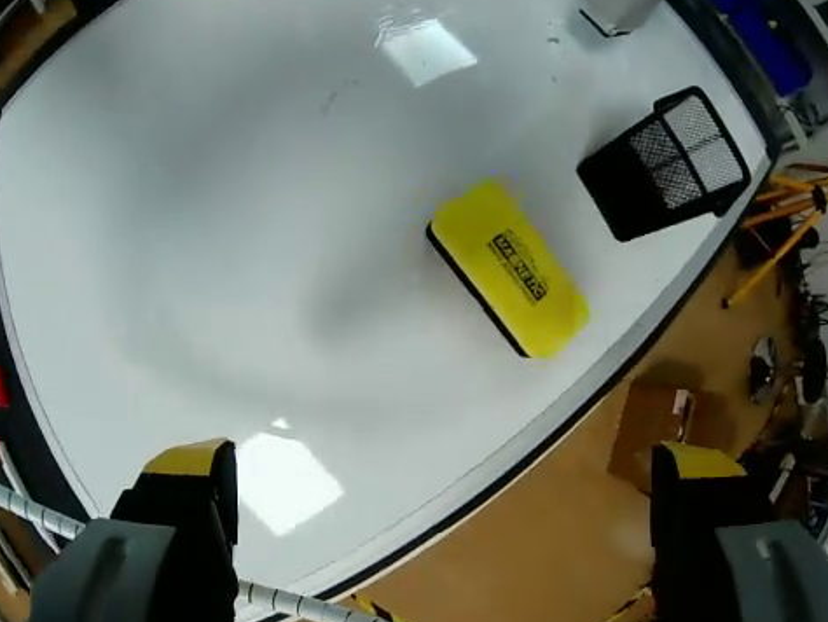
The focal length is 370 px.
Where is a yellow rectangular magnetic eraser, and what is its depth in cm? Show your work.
Pixel: (498, 255)
Edges: (456, 199), (566, 341)
Apparent span = sqrt((566 - 456)^2 + (341 - 199)^2) = 180 px
Actual span: about 10.8 cm
Distance from the camera = focal length * actual span / apparent span = 370 * 10.8 / 180 = 22.2 cm
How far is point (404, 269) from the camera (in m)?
0.224
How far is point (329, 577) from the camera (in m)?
0.186
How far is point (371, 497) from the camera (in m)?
0.202
